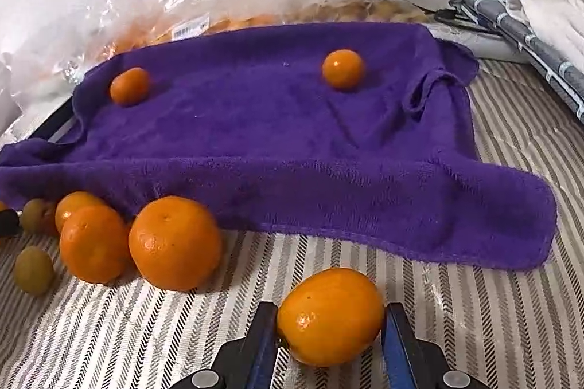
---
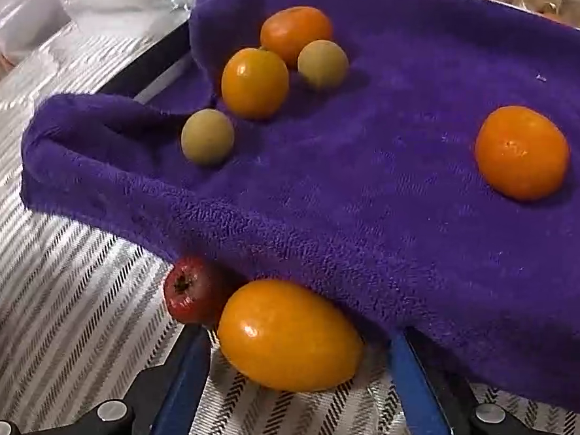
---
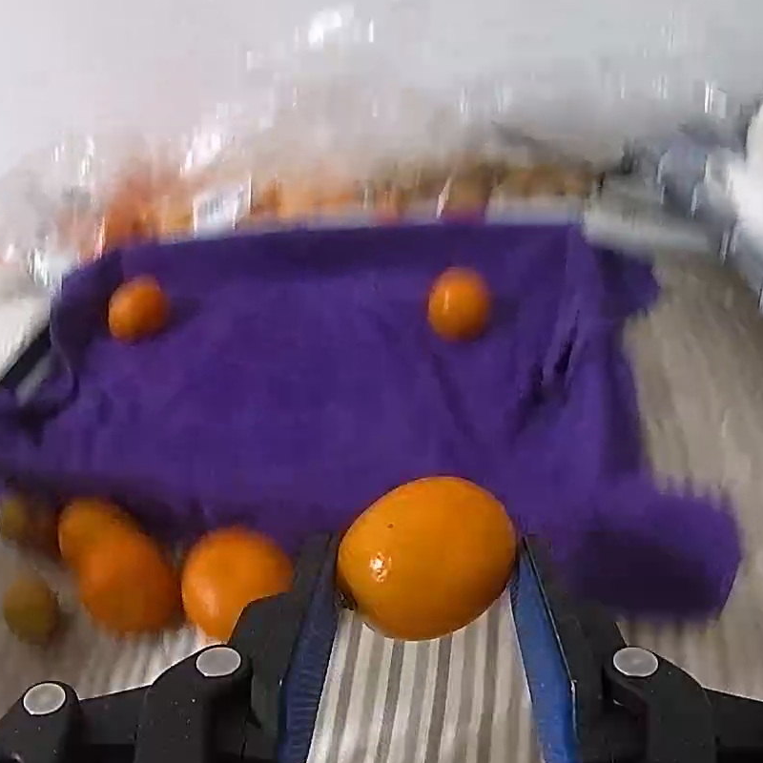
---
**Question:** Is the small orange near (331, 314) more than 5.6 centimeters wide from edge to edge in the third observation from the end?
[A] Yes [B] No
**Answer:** B

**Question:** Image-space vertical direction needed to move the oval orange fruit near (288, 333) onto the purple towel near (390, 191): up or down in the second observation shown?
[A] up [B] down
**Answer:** A

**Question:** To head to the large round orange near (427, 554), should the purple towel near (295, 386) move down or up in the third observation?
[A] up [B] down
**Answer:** B

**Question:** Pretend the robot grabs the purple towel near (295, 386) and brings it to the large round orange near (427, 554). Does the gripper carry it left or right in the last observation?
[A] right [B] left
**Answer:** A

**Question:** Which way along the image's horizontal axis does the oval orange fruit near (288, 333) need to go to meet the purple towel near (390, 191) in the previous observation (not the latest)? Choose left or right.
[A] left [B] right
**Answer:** B

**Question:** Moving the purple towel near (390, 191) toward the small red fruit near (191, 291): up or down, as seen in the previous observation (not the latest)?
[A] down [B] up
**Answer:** A

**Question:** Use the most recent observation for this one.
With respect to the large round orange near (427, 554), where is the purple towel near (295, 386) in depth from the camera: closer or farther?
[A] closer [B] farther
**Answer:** B

